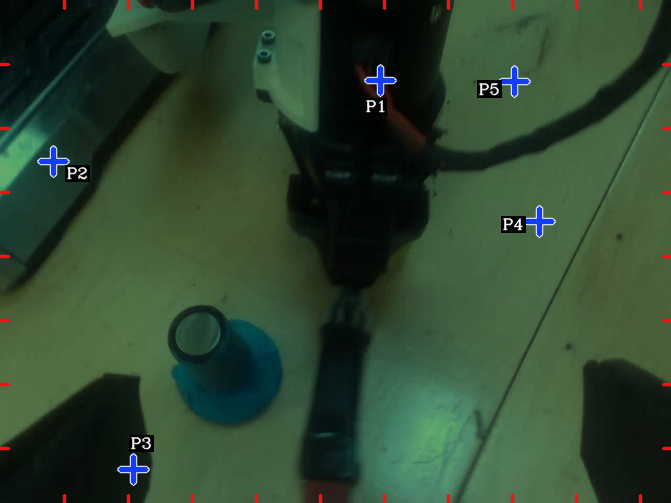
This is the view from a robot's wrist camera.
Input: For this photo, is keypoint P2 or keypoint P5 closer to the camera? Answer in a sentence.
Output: The nearer one is keypoint P2.
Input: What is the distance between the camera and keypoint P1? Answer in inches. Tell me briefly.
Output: 8.8 inches.
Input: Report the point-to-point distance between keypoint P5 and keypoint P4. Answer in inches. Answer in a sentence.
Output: I get 3.6 inches.
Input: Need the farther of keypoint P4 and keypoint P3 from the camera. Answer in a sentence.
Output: I think keypoint P4.
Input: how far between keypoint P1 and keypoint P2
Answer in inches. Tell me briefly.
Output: Best guess: 7.2 inches.
